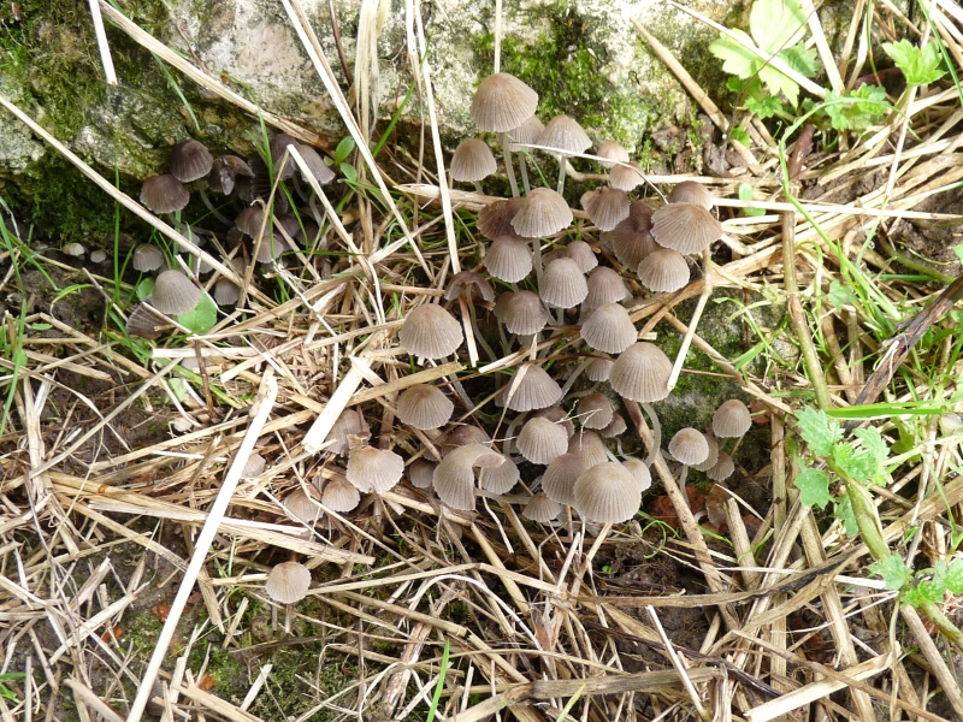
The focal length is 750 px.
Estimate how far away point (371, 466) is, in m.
0.31
